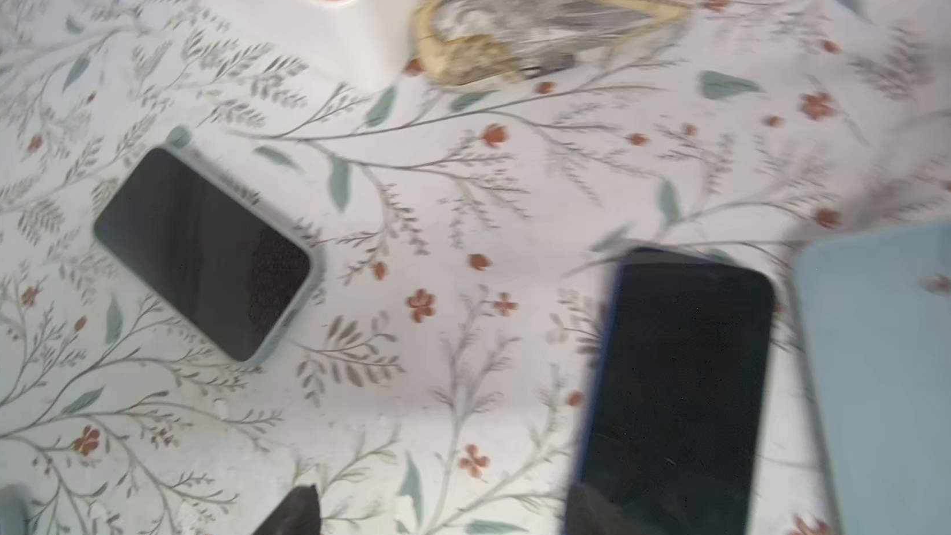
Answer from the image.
To reach the phone case at (209,171), the hand has to go left.
To be level with the phone case at (209,171), the gripper must still advance 0.198 metres.
In the tool frame, the up-or-down offset from the tool line to the phone case at (209,171) is 0.036 metres up.
